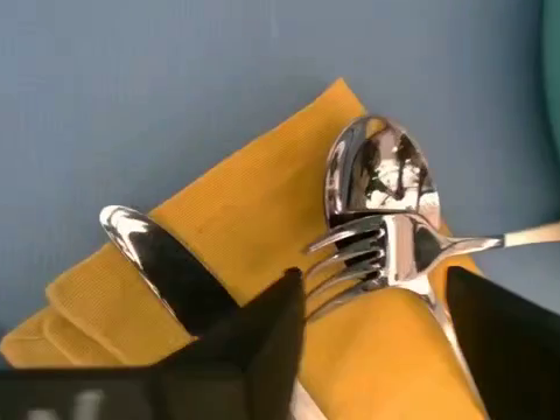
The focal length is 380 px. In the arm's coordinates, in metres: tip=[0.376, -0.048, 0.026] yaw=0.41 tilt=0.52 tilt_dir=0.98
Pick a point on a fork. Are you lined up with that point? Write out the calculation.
Fork: pixel (363, 252)
Where the gripper would land: (355, 272)
Offset right in the picture: about 0.001 m
Offset up in the picture: about 0.006 m
Picture right, in the arm's axes = (cos(yaw), sin(yaw)) = (cos(0.41), sin(0.41)) = (0.917, 0.399)
Picture up, in the arm's axes = (-sin(yaw), cos(yaw)) = (-0.399, 0.917)
Move = offset right * picture right + offset up * picture up = 0.001 * (0.917, 0.399) + 0.006 * (-0.399, 0.917) = (-0.001, 0.006) m
Target = tip + move = (0.376, -0.048) + (-0.001, 0.006) = (0.375, -0.042) m
Length of the move = sqrt((-0.001)^2 + 0.006^2) = 0.006 m
Lined up (within 0.02 m)? 0.006 < 0.02, so yes
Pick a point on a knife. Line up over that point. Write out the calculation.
Knife: pixel (137, 237)
Where the gripper would land: (355, 272)
Offset right in the picture: about -0.061 m
Offset up in the picture: about 0.013 m
Picture right, in the arm's axes = (cos(yaw), sin(yaw)) = (cos(0.41), sin(0.41)) = (0.917, 0.399)
Picture up, in the arm's axes = (-sin(yaw), cos(yaw)) = (-0.399, 0.917)
Move = offset right * picture right + offset up * picture up = -0.061 * (0.917, 0.399) + 0.013 * (-0.399, 0.917) = (-0.061, -0.012) m
Target = tip + move = (0.376, -0.048) + (-0.061, -0.012) = (0.315, -0.060) m
Length of the move = sqrt((-0.061)^2 + (-0.012)^2) = 0.062 m
Already lined up (within 0.02 m)? 0.062 >= 0.02, so no
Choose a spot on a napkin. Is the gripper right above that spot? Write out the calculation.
Napkin: pixel (242, 222)
Where the gripper would land: (355, 272)
Offset right in the picture: about -0.032 m
Offset up in the picture: about 0.016 m
Picture right, in the arm's axes = (cos(yaw), sin(yaw)) = (cos(0.41), sin(0.41)) = (0.917, 0.399)
Picture up, in the arm's axes = (-sin(yaw), cos(yaw)) = (-0.399, 0.917)
Move = offset right * picture right + offset up * picture up = -0.032 * (0.917, 0.399) + 0.016 * (-0.399, 0.917) = (-0.036, 0.002) m
Target = tip + move = (0.376, -0.048) + (-0.036, 0.002) = (0.340, -0.046) m
Length of the move = sqrt((-0.036)^2 + 0.002^2) = 0.036 m
Lined up (within 0.02 m)? 0.036 >= 0.02, so no
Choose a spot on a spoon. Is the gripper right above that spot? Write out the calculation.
Spoon: pixel (378, 169)
Where the gripper would land: (355, 272)
Offset right in the picture: about 0.005 m
Offset up in the picture: about 0.032 m
Picture right, in the arm's axes = (cos(yaw), sin(yaw)) = (cos(0.41), sin(0.41)) = (0.917, 0.399)
Picture up, in the arm's axes = (-sin(yaw), cos(yaw)) = (-0.399, 0.917)
Move = offset right * picture right + offset up * picture up = 0.005 * (0.917, 0.399) + 0.032 * (-0.399, 0.917) = (-0.008, 0.031) m
Target = tip + move = (0.376, -0.048) + (-0.008, 0.031) = (0.368, -0.017) m
Length of the move = sqrt((-0.008)^2 + 0.031^2) = 0.032 m
Lined up (within 0.02 m)? 0.032 >= 0.02, so no
